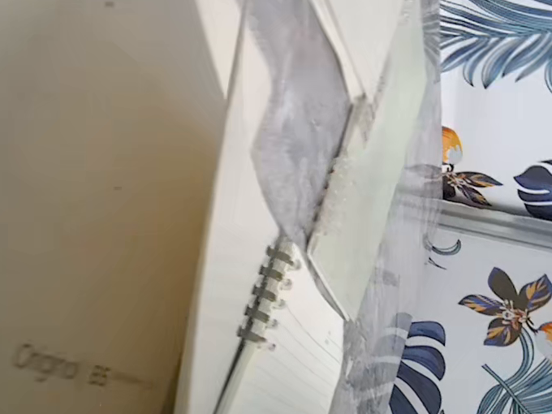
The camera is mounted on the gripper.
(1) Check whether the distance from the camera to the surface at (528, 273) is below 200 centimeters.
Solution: yes
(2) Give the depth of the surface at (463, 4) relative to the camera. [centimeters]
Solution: 60.5 centimeters
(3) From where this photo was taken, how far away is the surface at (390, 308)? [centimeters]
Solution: 60.9 centimeters
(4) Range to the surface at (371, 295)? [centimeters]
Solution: 51.1 centimeters
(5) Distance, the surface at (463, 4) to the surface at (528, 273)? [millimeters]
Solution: 421 millimeters
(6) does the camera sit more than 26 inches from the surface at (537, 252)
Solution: yes
